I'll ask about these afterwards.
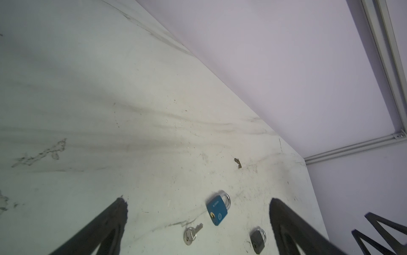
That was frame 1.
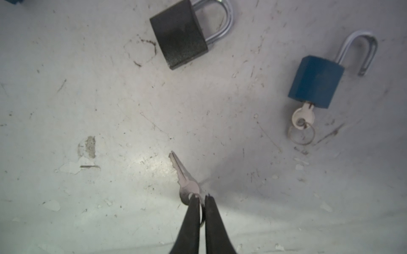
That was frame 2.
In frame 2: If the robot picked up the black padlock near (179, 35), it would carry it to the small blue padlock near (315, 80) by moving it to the right in the frame.
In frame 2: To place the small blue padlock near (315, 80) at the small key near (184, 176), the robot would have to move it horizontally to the left in the image.
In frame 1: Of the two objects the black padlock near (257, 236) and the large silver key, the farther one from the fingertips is the black padlock.
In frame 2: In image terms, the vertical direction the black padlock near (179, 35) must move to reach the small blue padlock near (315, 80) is down.
